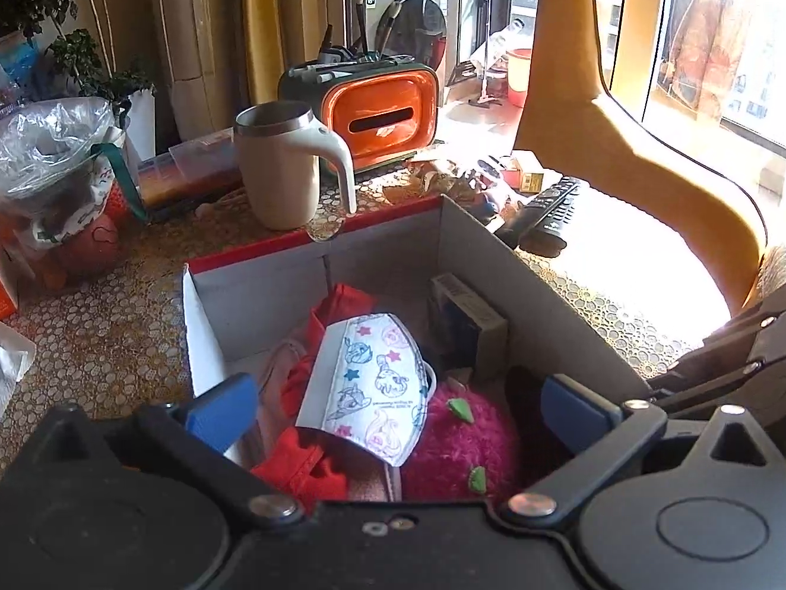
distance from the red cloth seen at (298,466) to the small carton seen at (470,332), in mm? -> 155 millimetres
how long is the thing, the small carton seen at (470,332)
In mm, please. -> 76 millimetres
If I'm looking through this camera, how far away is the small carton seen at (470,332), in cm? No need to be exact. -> 30 centimetres
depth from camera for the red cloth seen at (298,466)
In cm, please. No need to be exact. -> 18 centimetres
